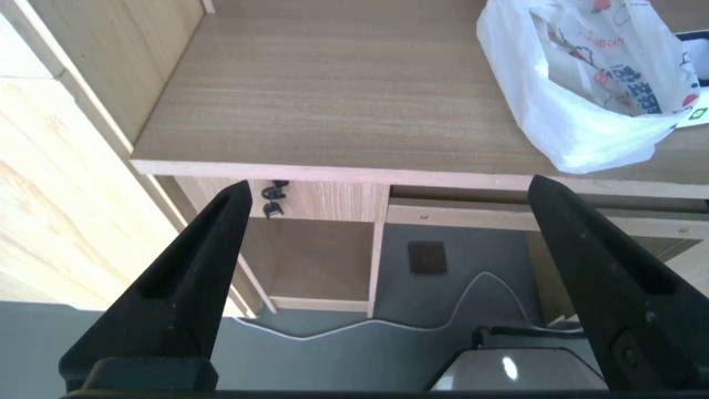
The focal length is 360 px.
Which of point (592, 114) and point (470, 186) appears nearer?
point (592, 114)

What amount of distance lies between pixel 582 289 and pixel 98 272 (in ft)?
2.73

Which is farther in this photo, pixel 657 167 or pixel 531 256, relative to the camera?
pixel 531 256

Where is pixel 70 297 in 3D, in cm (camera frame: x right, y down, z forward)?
(-65.2, 20.1, 85.0)

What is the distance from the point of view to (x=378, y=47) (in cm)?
54.6

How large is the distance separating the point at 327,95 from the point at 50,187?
15.08 inches

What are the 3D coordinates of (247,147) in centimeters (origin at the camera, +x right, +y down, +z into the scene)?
(-12.3, -7.2, 43.0)

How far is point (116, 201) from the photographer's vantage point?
500 mm

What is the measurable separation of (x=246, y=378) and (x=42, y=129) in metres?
0.72

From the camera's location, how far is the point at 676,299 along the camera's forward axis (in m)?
0.08

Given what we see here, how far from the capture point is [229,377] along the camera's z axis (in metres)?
0.91

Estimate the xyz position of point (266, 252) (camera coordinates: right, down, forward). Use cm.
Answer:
(-20.8, 10.1, 88.3)

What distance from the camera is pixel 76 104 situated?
360 millimetres

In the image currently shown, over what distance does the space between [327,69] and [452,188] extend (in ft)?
0.78

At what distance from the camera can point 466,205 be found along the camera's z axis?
501 millimetres

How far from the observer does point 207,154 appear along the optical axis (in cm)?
42.3

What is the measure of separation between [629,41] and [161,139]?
0.58 metres

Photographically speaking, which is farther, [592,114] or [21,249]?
[21,249]

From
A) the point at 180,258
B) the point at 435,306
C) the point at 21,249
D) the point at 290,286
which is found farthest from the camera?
the point at 435,306

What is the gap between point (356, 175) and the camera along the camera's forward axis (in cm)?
42.1

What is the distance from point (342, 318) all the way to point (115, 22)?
2.647 feet

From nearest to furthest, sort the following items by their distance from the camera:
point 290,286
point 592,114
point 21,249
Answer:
point 592,114
point 21,249
point 290,286

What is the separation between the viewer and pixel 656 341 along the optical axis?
0.07 meters
